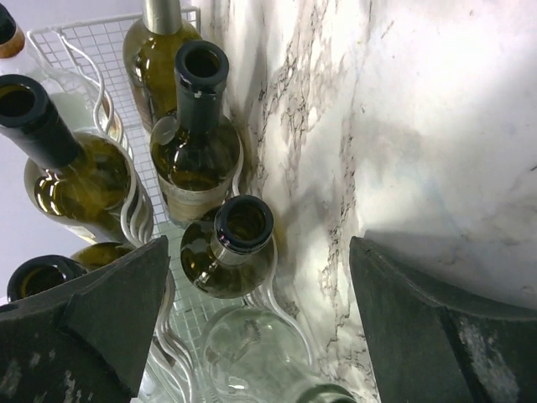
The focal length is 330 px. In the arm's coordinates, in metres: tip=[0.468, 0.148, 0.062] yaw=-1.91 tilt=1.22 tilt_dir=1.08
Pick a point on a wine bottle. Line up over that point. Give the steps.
Wine bottle: at (226, 247)
Going straight down, the gripper lands at: (345, 221)
Gap right in the image ≈ -0.012 m
Gap up in the image ≈ -0.007 m
Image right, in the arm's axes = (cos(yaw), sin(yaw)) = (cos(-1.91), sin(-1.91)) = (-0.333, -0.943)
Image up, in the arm's axes = (-sin(yaw), cos(yaw)) = (0.943, -0.333)
Move = gap right · image right + gap up · image up = -0.012 · (-0.333, -0.943) + (-0.007) · (0.943, -0.333) = (-0.003, 0.014) m
New position = tip + move = (0.468, 0.148) + (-0.003, 0.014) = (0.465, 0.162) m
Distance to move = √((-0.003)² + 0.014²) = 0.014 m
Lined up before the move (within 0.02 m)? 0.014 < 0.02, so yes
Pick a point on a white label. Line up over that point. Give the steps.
White label: at (187, 205)
Going straight down, the gripper lands at: (345, 221)
Gap right in the image ≈ -0.150 m
Gap up in the image ≈ -0.092 m (measured parallel to the ground, though from here the point appears above the landing spot)
Image right, in the arm's axes = (cos(yaw), sin(yaw)) = (cos(-1.91), sin(-1.91)) = (-0.333, -0.943)
Image up, in the arm's axes = (-sin(yaw), cos(yaw)) = (0.943, -0.333)
Move = gap right · image right + gap up · image up = -0.150 · (-0.333, -0.943) + (-0.092) · (0.943, -0.333) = (-0.037, 0.172) m
New position = tip + move = (0.468, 0.148) + (-0.037, 0.172) = (0.431, 0.320) m
Distance to move = √((-0.037)² + 0.172²) = 0.176 m
Lined up before the move (within 0.02 m)? 0.176 ≥ 0.02, so no
